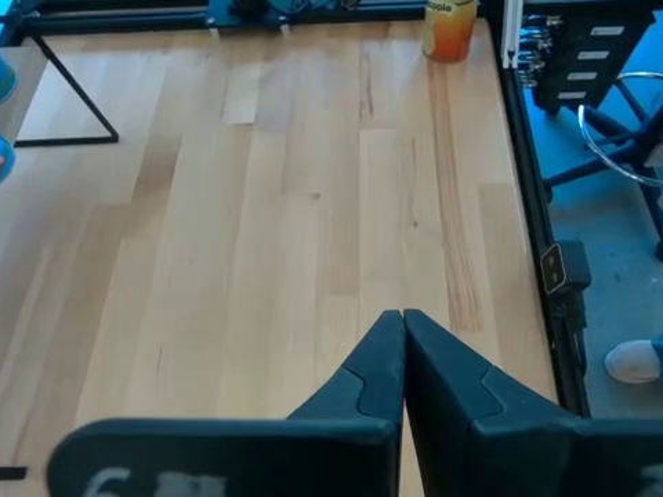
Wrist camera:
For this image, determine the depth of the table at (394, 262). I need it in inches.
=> 19.5 inches from the camera.
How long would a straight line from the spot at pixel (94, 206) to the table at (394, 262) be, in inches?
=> approx 14.8 inches
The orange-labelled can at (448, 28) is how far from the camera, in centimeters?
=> Around 57.5 centimeters.
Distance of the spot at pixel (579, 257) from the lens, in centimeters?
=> Depth: 41.9 centimeters.
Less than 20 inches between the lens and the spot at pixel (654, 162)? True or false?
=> False
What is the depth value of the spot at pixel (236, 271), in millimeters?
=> 511 millimeters from the camera.
